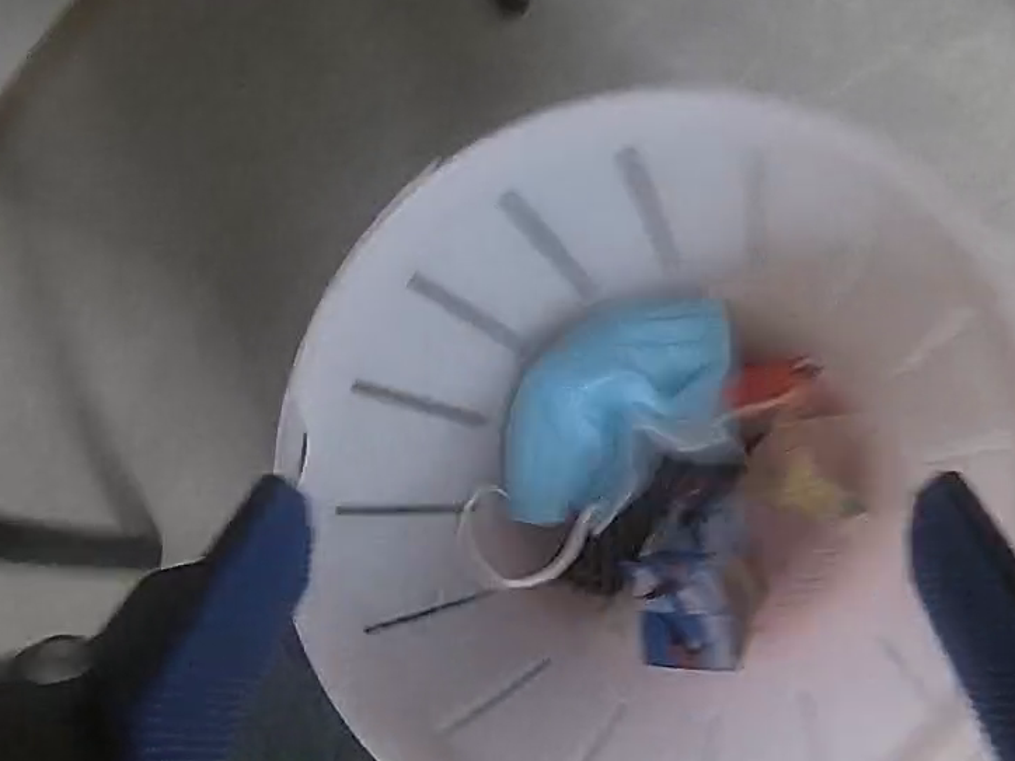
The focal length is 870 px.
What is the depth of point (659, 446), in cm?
40.4
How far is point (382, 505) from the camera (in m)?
0.32
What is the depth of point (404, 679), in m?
0.28
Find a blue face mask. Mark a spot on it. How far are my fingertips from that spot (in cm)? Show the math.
Where the fingertips would meet: pixel (612, 497), depth: about 12.9 cm
Blue face mask: pixel (628, 387), depth: about 39.3 cm
Ahead = object depth - fingertip depth = 39.3 - 12.9 = 26.4 cm
Right of the fingertips: about 0.9 cm
Down from the fingertips: about 2.2 cm
Distance = sqrt(ahead^2 + right^2 + down^2) = sqrt(26.4^2 + 0.9^2 + 2.2^2) = 26.5 cm
